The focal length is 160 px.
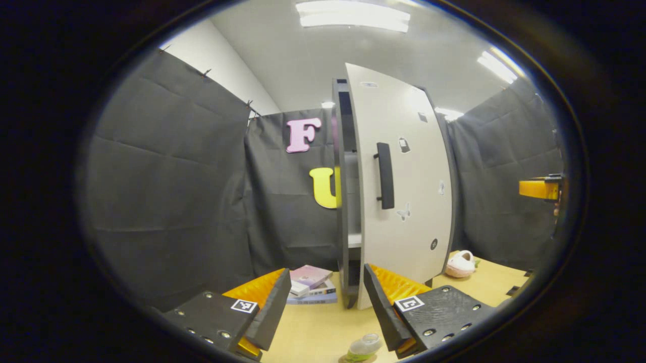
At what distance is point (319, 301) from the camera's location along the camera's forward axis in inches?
19.34

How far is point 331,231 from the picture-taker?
3.301 ft

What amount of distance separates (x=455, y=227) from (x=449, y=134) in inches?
36.76

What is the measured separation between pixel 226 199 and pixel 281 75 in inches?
98.52

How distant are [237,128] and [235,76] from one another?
1.254 metres

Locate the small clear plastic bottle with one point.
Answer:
(364, 347)

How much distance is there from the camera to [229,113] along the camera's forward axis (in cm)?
100.9

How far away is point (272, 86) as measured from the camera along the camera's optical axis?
238.6 centimetres

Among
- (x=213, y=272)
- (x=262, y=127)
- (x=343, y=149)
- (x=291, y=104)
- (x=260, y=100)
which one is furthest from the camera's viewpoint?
(x=291, y=104)

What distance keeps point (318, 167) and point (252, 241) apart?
0.784 metres

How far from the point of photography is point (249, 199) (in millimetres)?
1079

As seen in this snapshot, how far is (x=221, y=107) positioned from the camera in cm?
90.9

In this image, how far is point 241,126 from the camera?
1.171 m

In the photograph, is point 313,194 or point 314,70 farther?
point 314,70

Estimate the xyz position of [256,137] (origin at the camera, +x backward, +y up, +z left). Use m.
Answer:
(-1.227, 0.429, 0.561)

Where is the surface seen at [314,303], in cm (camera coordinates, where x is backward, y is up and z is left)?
(-48.4, -56.6, 3.3)

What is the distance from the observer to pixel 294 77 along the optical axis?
2189 mm

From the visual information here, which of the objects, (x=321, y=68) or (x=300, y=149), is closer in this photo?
(x=300, y=149)
